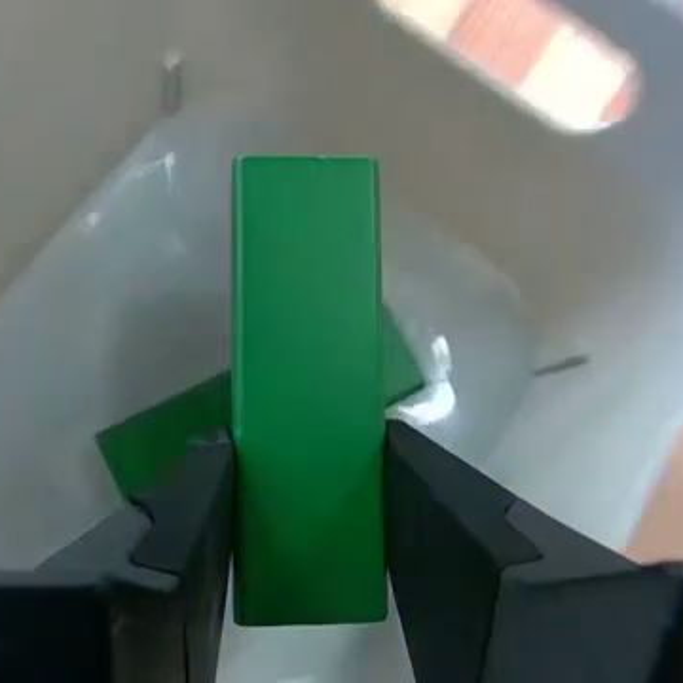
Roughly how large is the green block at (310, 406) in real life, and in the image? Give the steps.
True size ~ 7.3 cm
Opposite edges: (310, 156), (310, 625)
Size in pixels = 625 - 156 = 469 px
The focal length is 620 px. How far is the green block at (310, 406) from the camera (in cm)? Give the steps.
Depth = focal length * true size / size in pixels = 620 * 7.3 / 469 = 9.7 cm
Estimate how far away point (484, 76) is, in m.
0.126
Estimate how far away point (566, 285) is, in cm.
14.6
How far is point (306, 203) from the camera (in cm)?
10.0
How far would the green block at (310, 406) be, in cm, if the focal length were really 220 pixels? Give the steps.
Depth = focal length * true size / size in pixels = 220 * 7.3 / 469 = 3.4 cm
